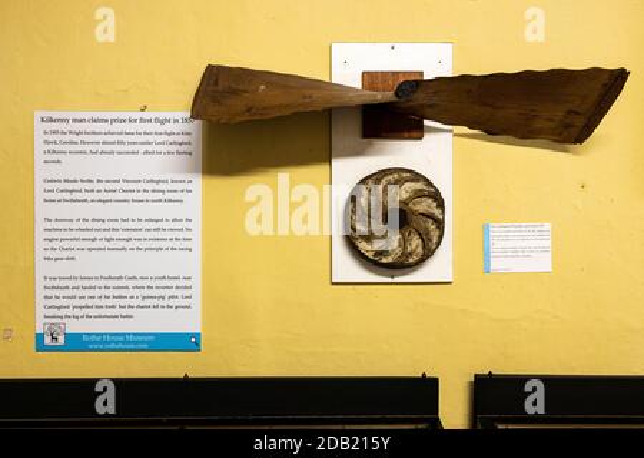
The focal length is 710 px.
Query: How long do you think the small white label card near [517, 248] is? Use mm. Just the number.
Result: 120
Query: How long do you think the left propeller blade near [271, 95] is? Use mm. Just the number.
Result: 343
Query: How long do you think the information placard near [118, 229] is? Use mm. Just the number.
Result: 421
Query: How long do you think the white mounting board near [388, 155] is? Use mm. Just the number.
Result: 421
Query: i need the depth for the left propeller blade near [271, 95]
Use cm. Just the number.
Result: 120.2
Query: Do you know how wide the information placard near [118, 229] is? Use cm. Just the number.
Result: 28.9
